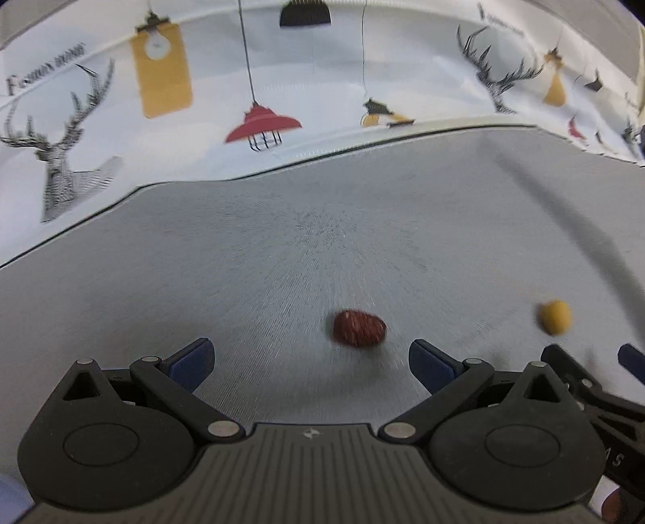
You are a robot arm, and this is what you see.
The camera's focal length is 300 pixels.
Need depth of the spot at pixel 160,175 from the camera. The camera is 24.6 centimetres from the spot at pixel 160,175.
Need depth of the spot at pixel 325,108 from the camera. The camera is 29.9 centimetres from the spot at pixel 325,108.
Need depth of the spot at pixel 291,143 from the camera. The camera is 27.6 centimetres from the spot at pixel 291,143.
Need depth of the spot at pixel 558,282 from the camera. The camera is 19.7 centimetres from the spot at pixel 558,282.
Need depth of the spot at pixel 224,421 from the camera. The camera is 6.3 centimetres from the spot at pixel 224,421.
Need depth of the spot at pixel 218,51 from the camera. The camera is 25.1 centimetres from the spot at pixel 218,51.
